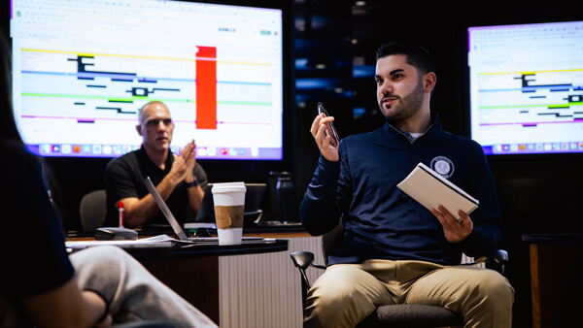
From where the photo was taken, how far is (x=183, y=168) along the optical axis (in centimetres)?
302

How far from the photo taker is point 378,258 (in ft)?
7.20

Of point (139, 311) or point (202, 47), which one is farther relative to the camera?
point (202, 47)

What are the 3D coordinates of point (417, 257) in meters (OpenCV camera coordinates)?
(0.45, 0.34, 2.14)

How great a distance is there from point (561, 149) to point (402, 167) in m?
1.26

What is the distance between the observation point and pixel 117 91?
301 centimetres

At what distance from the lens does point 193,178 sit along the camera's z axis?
10.5ft

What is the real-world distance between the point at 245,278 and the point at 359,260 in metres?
0.94

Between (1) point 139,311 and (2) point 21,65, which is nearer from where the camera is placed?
(1) point 139,311

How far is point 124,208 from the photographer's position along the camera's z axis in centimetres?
305

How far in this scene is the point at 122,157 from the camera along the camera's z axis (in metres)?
3.06

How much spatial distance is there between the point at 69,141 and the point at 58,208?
6.54ft

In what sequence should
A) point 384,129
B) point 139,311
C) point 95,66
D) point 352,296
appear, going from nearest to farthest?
point 139,311 < point 352,296 < point 384,129 < point 95,66

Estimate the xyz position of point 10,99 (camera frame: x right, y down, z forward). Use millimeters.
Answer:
(-428, -98, 908)

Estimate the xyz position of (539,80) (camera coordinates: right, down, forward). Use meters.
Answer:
(1.31, -0.44, 3.15)

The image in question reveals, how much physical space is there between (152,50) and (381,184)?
1466mm

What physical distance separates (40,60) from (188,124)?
77cm

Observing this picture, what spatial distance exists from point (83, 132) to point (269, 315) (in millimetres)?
1300

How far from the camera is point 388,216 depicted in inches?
88.2

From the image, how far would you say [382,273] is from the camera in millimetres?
2105

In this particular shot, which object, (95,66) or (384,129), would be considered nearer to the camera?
(384,129)

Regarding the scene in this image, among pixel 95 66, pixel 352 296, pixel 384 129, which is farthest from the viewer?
pixel 95 66

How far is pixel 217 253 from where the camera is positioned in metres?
1.44
